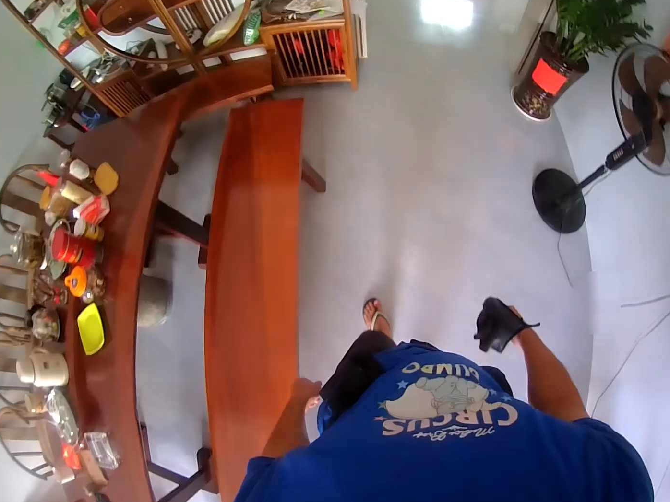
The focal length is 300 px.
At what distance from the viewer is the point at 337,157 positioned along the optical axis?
1592mm

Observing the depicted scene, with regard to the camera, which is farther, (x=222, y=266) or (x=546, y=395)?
(x=222, y=266)

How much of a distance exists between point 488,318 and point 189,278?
1.50 meters

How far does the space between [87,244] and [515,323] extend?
1.32 m

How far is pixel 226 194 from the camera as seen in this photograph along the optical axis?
1149mm

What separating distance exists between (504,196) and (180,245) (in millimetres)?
1930

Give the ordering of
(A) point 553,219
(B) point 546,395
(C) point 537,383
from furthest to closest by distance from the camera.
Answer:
1. (A) point 553,219
2. (C) point 537,383
3. (B) point 546,395

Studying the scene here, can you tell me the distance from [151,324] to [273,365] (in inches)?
38.13

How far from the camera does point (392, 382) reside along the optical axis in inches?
14.62

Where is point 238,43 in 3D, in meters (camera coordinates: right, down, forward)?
(-0.563, -1.190, 1.318)

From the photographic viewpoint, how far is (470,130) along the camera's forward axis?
4.981ft

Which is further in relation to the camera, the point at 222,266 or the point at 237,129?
the point at 237,129

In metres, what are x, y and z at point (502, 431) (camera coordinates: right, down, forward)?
(0.157, 0.170, 0.206)

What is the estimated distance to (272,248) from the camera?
1.06 m

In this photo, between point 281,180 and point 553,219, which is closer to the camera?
point 281,180

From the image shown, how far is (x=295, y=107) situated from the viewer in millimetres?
1186

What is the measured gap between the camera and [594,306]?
1238 millimetres

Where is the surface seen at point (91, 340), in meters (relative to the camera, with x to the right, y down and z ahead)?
(-0.866, 0.308, 0.741)

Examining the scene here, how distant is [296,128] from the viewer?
1.16 meters

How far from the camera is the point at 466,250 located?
1411mm

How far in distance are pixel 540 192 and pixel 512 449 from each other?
1.72 m

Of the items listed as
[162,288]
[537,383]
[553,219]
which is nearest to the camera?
[537,383]

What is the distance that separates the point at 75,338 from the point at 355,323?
4.270ft
